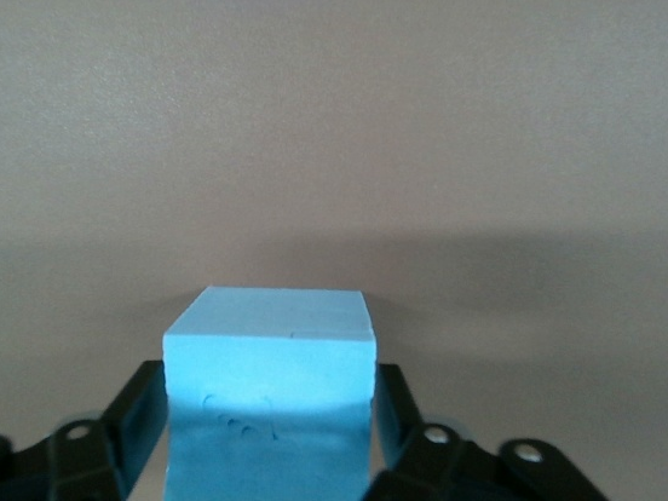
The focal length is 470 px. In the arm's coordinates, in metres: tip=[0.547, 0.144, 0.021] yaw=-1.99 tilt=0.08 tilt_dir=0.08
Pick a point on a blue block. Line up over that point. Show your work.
Blue block: pixel (269, 374)
Spot straight below the gripper: (274, 382)
Gap right in the picture: about 0.002 m
Gap up in the picture: about 0.015 m
Picture right, in the arm's axes = (cos(yaw), sin(yaw)) = (cos(-1.99), sin(-1.99)) = (-0.407, -0.913)
Picture up, in the arm's axes = (-sin(yaw), cos(yaw)) = (0.913, -0.407)
Move = gap right * picture right + gap up * picture up = 0.002 * (-0.407, -0.913) + 0.015 * (0.913, -0.407) = (0.013, -0.008) m
Goal = tip + move = (0.547, 0.144) + (0.013, -0.008) = (0.560, 0.136) m
Distance to move = sqrt(0.013^2 + (-0.008)^2) = 0.015 m
Already lined up (within 0.02 m)? 0.015 < 0.02, so yes
